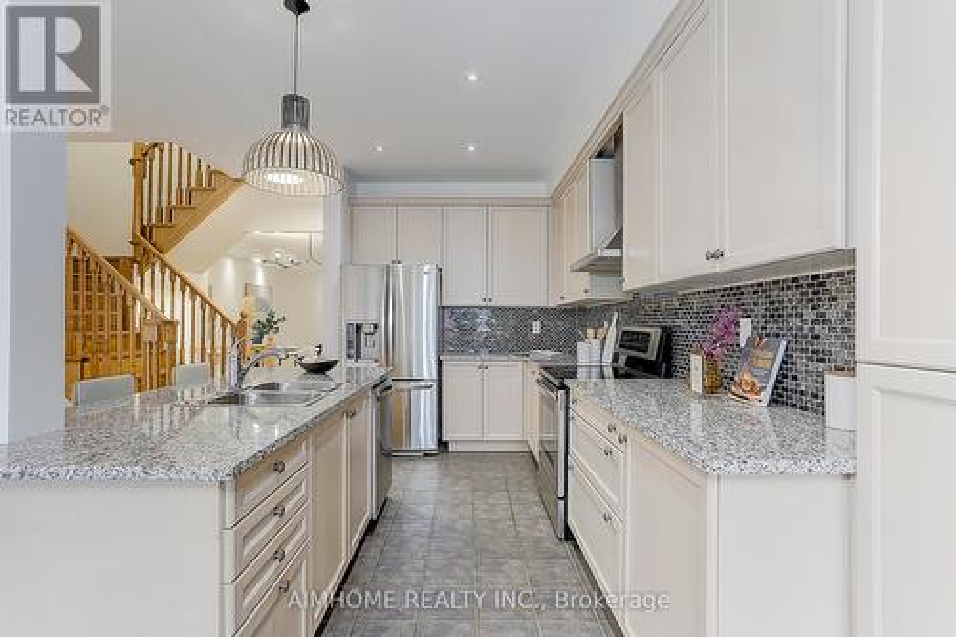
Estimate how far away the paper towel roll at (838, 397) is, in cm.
142.7
